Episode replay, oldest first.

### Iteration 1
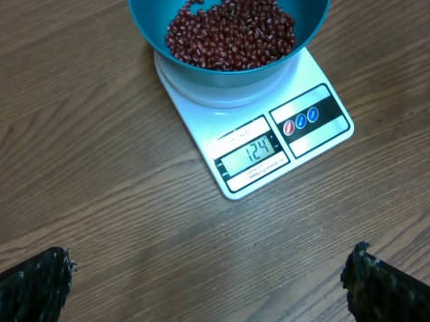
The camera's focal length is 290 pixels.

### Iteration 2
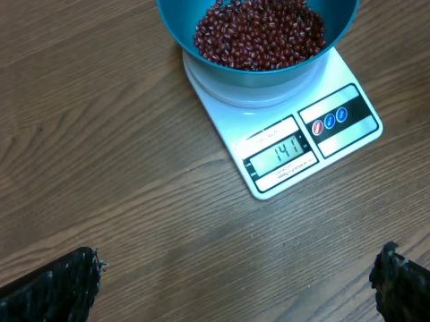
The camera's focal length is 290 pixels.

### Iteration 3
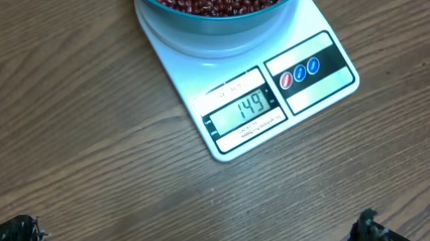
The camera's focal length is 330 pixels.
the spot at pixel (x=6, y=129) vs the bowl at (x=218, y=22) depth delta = 7.9cm.
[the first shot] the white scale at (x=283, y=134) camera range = 29.5cm.
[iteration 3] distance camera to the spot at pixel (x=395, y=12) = 33.5cm.
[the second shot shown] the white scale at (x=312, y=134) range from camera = 28.7cm.
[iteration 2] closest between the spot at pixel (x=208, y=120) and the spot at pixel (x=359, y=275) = The spot at pixel (x=359, y=275).
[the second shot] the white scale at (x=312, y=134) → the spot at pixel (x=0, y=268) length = 34.5cm.
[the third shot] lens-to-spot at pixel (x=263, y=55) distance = 29.9cm.
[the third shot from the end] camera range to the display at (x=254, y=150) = 29.2cm.
